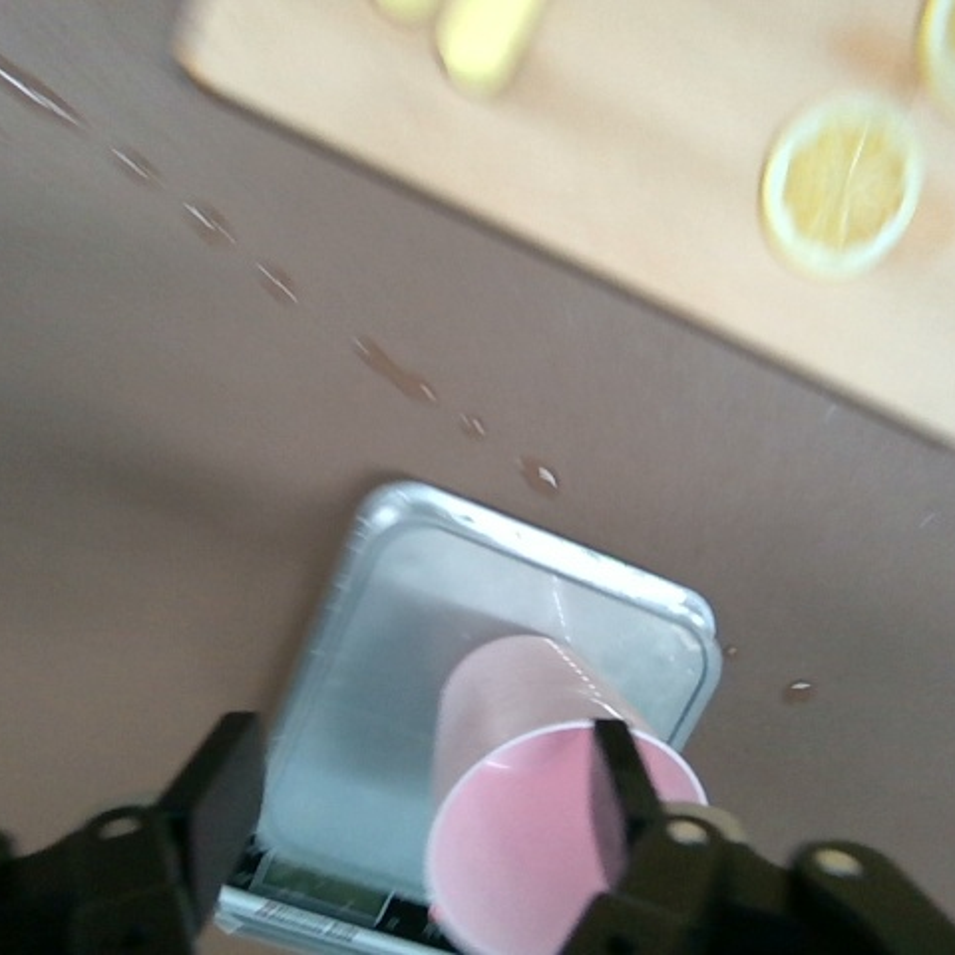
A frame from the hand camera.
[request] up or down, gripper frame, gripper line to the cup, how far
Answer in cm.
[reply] 4.9 centimetres down.
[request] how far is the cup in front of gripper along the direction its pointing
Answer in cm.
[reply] I'd say 5.7 centimetres.
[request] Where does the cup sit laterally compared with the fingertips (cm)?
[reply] Maybe 2.2 centimetres to the right.
